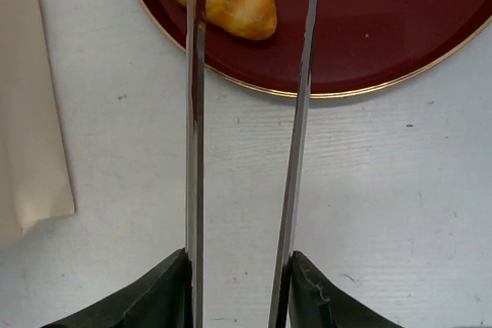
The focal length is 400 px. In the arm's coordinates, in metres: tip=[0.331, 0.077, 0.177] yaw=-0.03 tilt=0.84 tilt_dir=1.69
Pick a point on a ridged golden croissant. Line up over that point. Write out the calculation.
Ridged golden croissant: at (240, 3)
Spot straight below the gripper: (280, 225)
Error right in the picture ≈ -0.025 m
Error up in the picture ≈ 0.150 m
Picture right, in the arm's axes = (cos(yaw), sin(yaw)) = (cos(-0.03), sin(-0.03)) = (1.000, -0.030)
Picture up, in the arm's axes = (-sin(yaw), cos(yaw)) = (0.030, 1.000)
Move = error right · picture right + error up · picture up = -0.025 · (1.000, -0.030) + 0.150 · (0.030, 1.000) = (-0.021, 0.151) m
Goal = tip + move = (0.331, 0.077) + (-0.021, 0.151) = (0.310, 0.228) m
Distance to move = √((-0.021)² + 0.151²) = 0.152 m
Lined up already (within 0.02 m)? 0.152 ≥ 0.02, so no
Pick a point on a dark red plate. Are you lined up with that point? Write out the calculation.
Dark red plate: at (389, 22)
Spot straight below the gripper: (280, 225)
Error right in the picture ≈ 0.077 m
Error up in the picture ≈ 0.147 m
Picture right, in the arm's axes = (cos(yaw), sin(yaw)) = (cos(-0.03), sin(-0.03)) = (1.000, -0.030)
Picture up, in the arm's axes = (-sin(yaw), cos(yaw)) = (0.030, 1.000)
Move = error right · picture right + error up · picture up = 0.077 · (1.000, -0.030) + 0.147 · (0.030, 1.000) = (0.081, 0.145) m
Goal = tip + move = (0.331, 0.077) + (0.081, 0.145) = (0.412, 0.222) m
Distance to move = √(0.081² + 0.145²) = 0.166 m
Lined up (within 0.02 m)? 0.166 ≥ 0.02, so no
